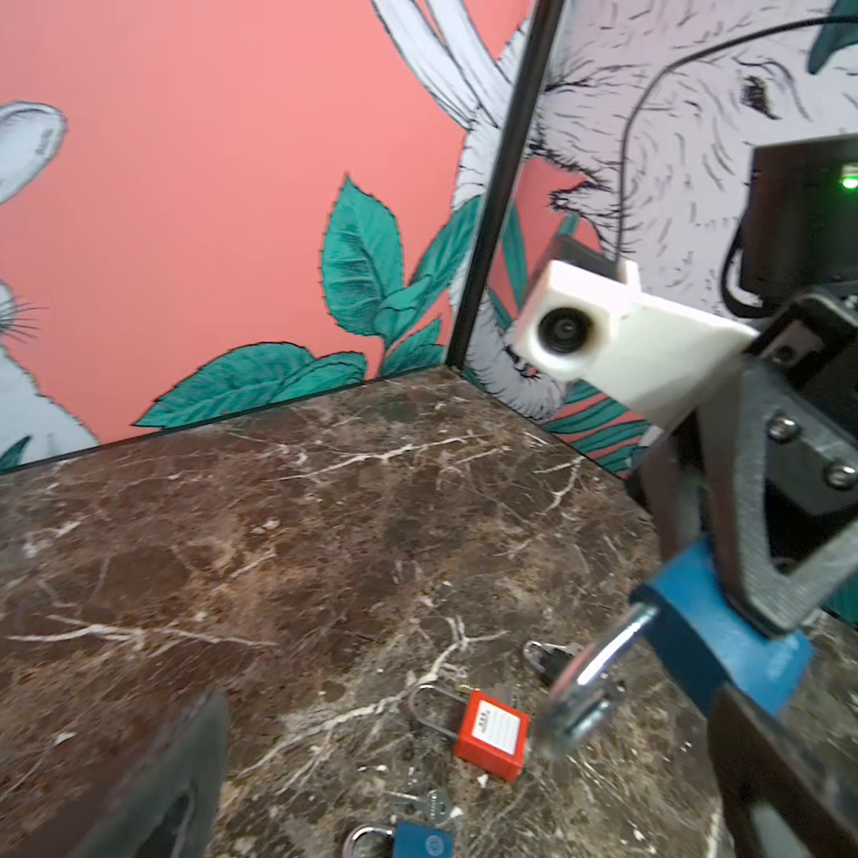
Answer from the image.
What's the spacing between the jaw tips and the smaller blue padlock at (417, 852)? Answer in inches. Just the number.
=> 10.3
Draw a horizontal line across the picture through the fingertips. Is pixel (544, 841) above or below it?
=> below
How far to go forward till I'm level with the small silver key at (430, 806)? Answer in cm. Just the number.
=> 12.4
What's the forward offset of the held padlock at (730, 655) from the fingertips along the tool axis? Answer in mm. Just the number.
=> 16
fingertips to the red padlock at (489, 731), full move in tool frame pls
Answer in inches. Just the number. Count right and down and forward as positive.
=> +0.8, +9.7, +6.4
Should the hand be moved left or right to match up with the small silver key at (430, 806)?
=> left
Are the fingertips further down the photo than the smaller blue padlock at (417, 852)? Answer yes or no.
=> no
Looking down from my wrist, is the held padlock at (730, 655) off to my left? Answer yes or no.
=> no
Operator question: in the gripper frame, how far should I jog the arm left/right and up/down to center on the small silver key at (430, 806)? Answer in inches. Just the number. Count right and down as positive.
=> -0.7, +10.2
